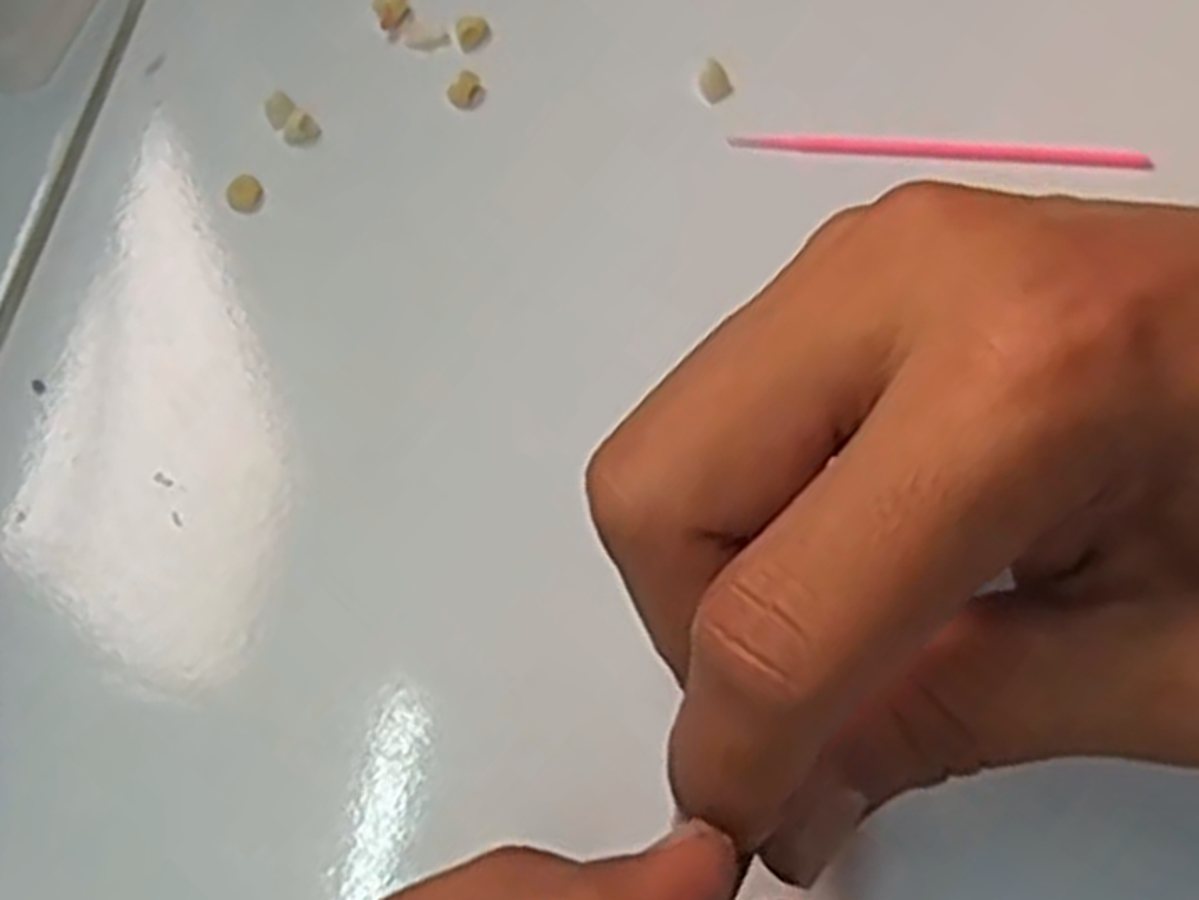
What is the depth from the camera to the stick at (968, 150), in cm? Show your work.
Edge pixels: (728, 142), (1151, 161)
Actual size across the view ≈ 10.0 cm
Size in the image = √((1151 - 728)² + (161 - 142)²) = 423 px
Focal length ≈ 1290 px
Distance from the camera = focal length · actual size / size in the image = 1290 · 10.0 / 423 = 30.5 cm
